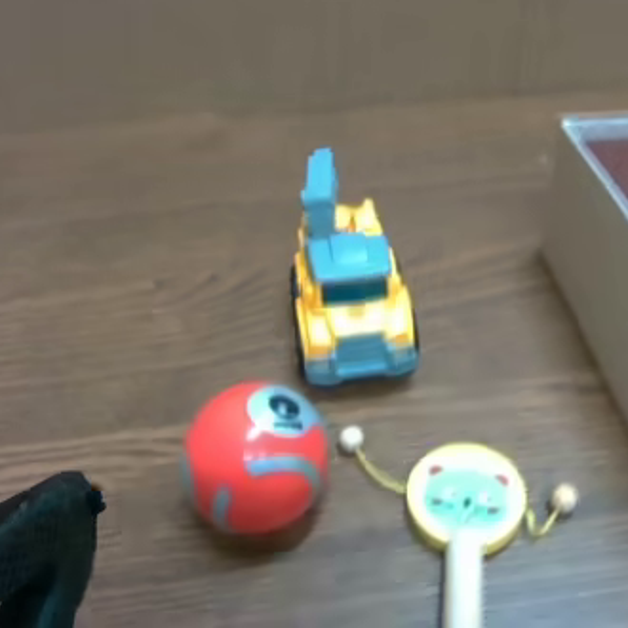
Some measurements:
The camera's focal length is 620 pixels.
Query: To tap the red ball at (x=257, y=434) on the edge nearest to the gripper, which edge should the gripper aim for, right or left as seen by the camera?
Result: right
Query: If the image is rotated 180 degrees, which side of the yellow toy truck at (x=354, y=322) does the red ball at (x=257, y=434) end up on: right or left?
Result: right
